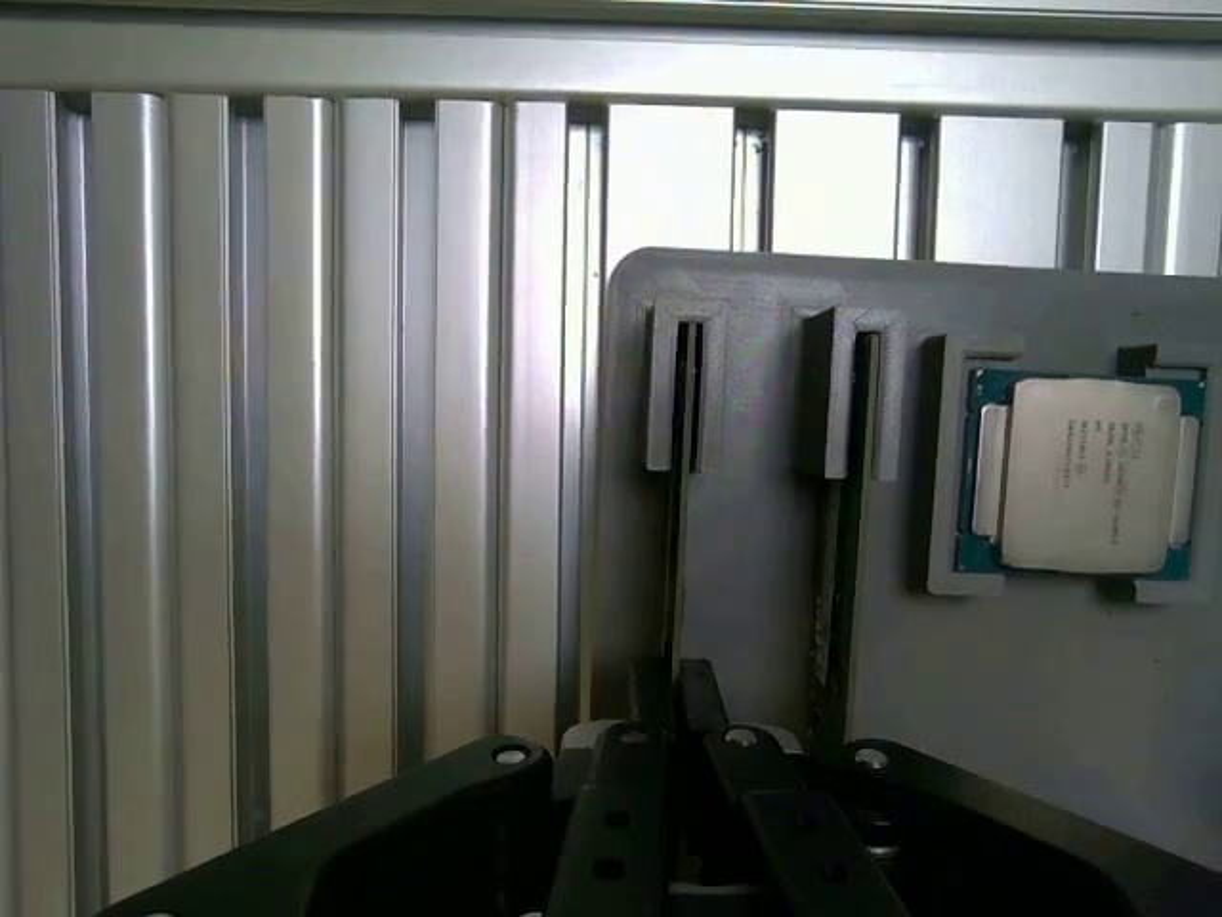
Q1. Looking at the picture, what's the actual width of the processor chip, in centimetres? Answer in a sentence.
A1. The real width of the processor chip is roughly 5.1 cm.

Q2. Give me the direct distance from the ram at (678, 516) to the processor chip at (1079, 470). (Unit: centimetres) Answer in a sentence.
A2. As the crow flies, the ram to the processor chip is 8.7 cm.

Q3. Report the depth value at the holder. (Unit: centimetres) Answer in a sentence.
A3. The depth of the holder is 17.6 cm.

